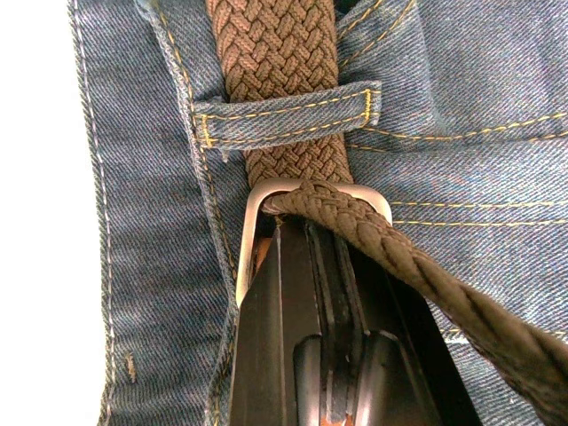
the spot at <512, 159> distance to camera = 11 centimeters
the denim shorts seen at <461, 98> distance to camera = 11 centimeters
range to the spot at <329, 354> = 6 centimeters
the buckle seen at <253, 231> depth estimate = 9 centimeters
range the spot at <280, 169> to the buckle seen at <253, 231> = 2 centimeters
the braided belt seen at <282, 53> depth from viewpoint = 9 centimeters
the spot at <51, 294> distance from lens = 10 centimeters
